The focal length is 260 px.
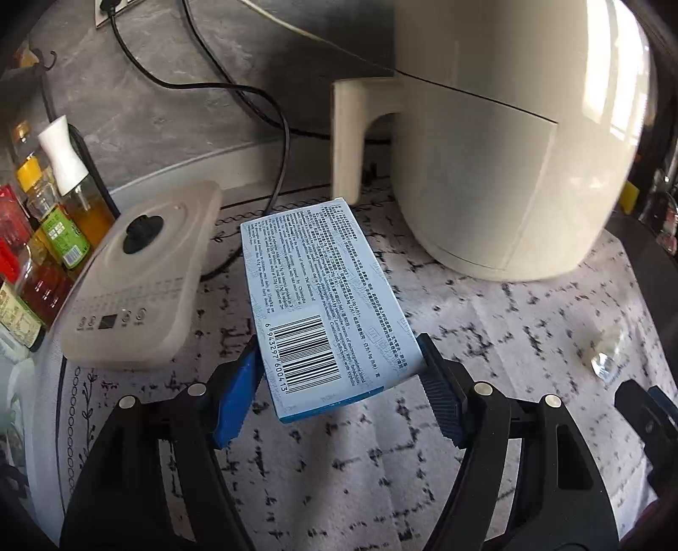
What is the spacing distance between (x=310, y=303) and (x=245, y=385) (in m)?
0.044

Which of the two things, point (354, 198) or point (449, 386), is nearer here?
point (449, 386)

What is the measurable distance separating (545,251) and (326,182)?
24.3 centimetres

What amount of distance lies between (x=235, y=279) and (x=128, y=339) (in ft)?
0.346

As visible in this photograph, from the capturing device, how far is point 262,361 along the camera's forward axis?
0.343ft

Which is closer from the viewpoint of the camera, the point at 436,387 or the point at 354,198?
the point at 436,387

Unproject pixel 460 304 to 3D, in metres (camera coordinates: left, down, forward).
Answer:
(-0.090, 0.024, 0.175)

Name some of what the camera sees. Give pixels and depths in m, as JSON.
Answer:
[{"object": "big cream cooker", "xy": [507, 139], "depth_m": 0.101}, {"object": "light blue box", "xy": [322, 304], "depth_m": 0.111}, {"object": "worktop", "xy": [526, 339], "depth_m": 0.150}]

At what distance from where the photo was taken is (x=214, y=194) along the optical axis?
0.255 m

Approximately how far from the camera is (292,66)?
0.223 meters

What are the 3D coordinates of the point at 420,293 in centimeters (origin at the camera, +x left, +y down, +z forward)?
(-6.0, 1.6, 18.4)

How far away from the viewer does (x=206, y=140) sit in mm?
269

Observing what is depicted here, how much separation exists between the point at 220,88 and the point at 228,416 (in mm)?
319

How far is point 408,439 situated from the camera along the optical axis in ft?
0.396

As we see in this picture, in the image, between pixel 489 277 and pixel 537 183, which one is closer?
pixel 537 183

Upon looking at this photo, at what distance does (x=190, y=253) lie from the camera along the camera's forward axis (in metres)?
0.193

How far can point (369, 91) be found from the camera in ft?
0.497

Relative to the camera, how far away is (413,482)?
103 millimetres
